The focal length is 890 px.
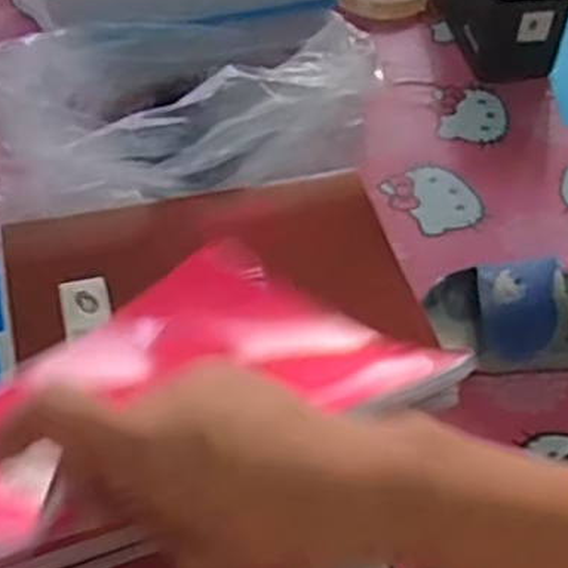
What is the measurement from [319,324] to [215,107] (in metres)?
0.208

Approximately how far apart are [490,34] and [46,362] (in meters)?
0.540

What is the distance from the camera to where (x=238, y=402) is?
282mm

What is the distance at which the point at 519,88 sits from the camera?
2.813ft

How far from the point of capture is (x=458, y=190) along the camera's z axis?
759mm

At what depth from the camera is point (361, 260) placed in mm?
567

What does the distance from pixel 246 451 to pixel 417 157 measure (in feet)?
1.819

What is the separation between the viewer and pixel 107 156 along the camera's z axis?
2.169 feet

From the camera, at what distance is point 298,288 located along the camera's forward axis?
559 mm

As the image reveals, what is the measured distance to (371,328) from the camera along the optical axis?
1.775 feet

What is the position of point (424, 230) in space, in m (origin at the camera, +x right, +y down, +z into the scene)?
(0.116, -0.044, 0.729)

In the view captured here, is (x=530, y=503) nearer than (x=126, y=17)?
Yes

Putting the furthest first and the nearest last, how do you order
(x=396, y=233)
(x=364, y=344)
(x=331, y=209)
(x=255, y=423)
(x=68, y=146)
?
(x=396, y=233) → (x=68, y=146) → (x=331, y=209) → (x=364, y=344) → (x=255, y=423)

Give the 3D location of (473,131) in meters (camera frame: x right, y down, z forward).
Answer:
(0.174, -0.140, 0.814)

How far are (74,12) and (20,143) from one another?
0.140m

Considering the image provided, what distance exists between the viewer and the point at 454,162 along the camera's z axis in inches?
30.91

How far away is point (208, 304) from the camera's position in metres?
0.562

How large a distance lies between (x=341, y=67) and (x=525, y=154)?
0.641 feet

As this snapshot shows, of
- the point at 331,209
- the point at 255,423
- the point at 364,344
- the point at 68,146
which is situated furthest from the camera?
the point at 68,146

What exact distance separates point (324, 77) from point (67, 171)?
0.211 m

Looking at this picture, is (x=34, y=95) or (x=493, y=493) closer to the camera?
(x=493, y=493)

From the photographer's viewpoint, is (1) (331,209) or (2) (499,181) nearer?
(1) (331,209)

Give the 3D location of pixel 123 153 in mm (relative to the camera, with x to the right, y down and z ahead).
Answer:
(-117, -95, 663)
